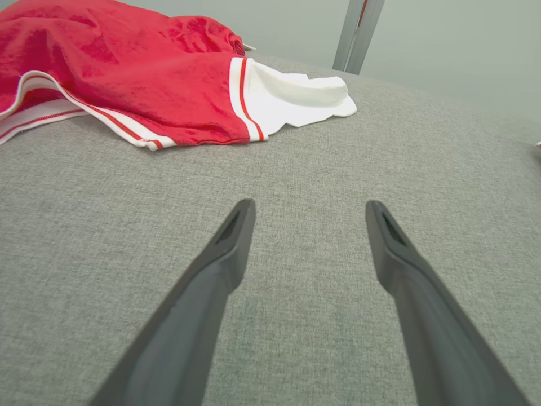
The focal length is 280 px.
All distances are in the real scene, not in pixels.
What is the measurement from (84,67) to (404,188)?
26.0cm

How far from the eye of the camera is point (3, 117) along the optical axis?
0.641 ft

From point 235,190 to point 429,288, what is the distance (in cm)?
14.2

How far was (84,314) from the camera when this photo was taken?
13.7cm

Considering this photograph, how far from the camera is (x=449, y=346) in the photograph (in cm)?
5.3

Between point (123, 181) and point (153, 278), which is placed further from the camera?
point (123, 181)

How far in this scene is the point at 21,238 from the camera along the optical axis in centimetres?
15.6

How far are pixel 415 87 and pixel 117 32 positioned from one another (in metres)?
0.713

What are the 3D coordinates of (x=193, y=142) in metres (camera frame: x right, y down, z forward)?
(-0.057, -0.045, 0.209)

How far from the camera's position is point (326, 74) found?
36.3cm

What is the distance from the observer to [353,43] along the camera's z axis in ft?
2.112

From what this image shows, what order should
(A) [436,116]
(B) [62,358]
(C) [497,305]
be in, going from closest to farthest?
(B) [62,358] → (C) [497,305] → (A) [436,116]

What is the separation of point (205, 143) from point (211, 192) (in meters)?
0.049

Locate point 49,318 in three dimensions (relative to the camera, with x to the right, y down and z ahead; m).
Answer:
(-0.102, 0.053, 0.135)

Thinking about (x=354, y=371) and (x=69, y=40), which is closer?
(x=354, y=371)

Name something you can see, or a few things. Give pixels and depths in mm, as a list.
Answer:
- shirt (111, 68): 231 mm

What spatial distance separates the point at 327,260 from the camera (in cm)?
16.3

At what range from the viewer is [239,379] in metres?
0.127
